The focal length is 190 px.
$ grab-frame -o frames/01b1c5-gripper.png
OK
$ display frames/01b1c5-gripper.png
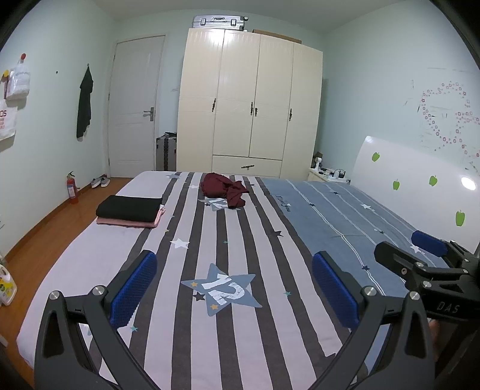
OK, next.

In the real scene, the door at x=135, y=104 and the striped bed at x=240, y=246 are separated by 230.3 cm, point to point.
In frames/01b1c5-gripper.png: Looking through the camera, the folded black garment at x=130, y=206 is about 69.1 cm away.
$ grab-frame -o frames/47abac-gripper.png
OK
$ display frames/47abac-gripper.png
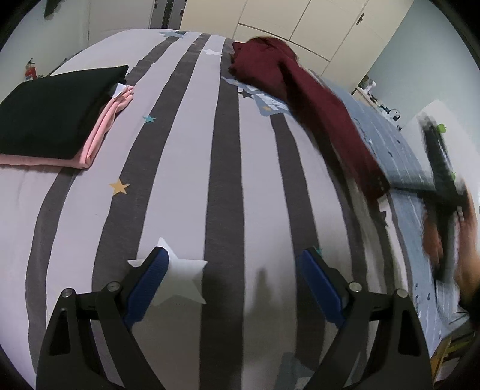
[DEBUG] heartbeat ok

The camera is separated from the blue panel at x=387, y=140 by 60.4 cm.
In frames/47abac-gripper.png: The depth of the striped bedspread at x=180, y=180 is 20.3 cm.
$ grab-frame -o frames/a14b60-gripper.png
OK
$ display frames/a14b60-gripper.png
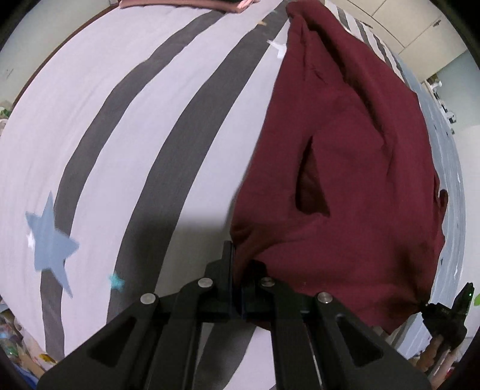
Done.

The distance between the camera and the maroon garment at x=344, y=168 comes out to 14.0 cm.
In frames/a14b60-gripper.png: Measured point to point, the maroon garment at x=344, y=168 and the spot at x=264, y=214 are 8.8 cm apart.
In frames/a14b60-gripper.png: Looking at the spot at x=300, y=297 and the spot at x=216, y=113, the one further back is the spot at x=216, y=113.
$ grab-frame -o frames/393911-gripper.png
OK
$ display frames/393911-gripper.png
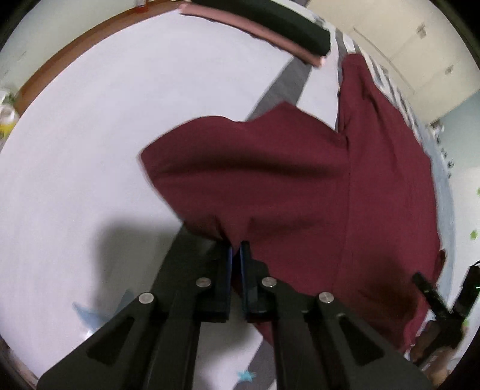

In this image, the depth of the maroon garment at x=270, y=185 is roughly 13.7 cm.
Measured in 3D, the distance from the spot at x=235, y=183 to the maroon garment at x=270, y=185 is 2.8 cm.
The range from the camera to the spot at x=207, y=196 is 12.2 cm.
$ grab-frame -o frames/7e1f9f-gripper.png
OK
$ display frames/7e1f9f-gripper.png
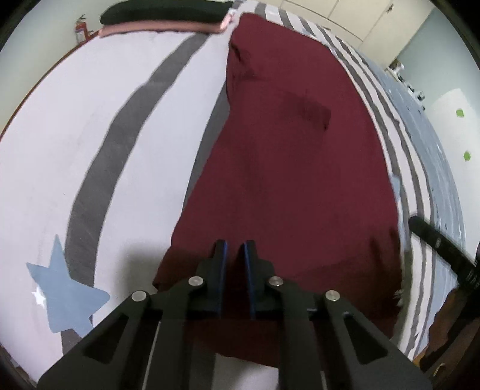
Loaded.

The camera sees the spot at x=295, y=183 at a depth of 16.5 cm.
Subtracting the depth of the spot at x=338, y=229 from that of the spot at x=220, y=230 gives -2.7 cm.
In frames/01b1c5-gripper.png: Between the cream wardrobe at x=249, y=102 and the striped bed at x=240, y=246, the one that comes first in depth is the striped bed.
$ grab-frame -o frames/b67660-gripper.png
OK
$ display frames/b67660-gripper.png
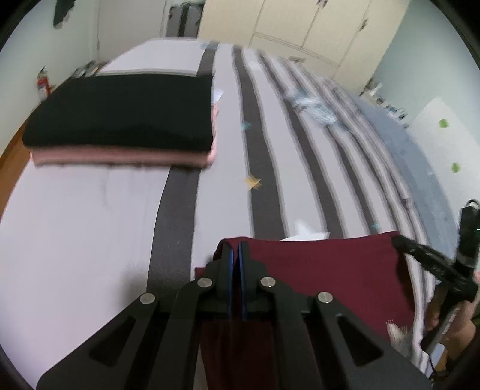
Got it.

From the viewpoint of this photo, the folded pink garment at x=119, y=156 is 19.5 cm away.
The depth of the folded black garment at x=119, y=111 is 18.6 cm.
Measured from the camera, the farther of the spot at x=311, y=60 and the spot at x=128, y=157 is the spot at x=311, y=60.
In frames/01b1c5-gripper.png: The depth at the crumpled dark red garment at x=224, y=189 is 101.8 cm.
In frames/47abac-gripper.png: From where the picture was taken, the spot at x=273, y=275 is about 18.3 cm away.
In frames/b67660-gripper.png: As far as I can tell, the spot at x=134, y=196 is 19.9 cm from the camera.
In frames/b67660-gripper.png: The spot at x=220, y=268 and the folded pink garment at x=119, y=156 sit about 19.3 cm from each other.
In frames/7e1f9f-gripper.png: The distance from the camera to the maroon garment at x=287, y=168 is 16.9 cm.
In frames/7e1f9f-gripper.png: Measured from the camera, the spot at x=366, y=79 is 37.9 cm away.
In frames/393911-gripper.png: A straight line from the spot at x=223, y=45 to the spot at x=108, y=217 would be 21.6 cm long.
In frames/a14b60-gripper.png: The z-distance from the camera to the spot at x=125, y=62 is 13.2 cm.
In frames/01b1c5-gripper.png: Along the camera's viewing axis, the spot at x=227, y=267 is 53.4 cm out.
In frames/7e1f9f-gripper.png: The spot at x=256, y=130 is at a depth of 17.7 cm.
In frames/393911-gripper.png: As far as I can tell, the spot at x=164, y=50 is 14.0 cm from the camera.
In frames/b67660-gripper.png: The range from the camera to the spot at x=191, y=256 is 18.3 cm.
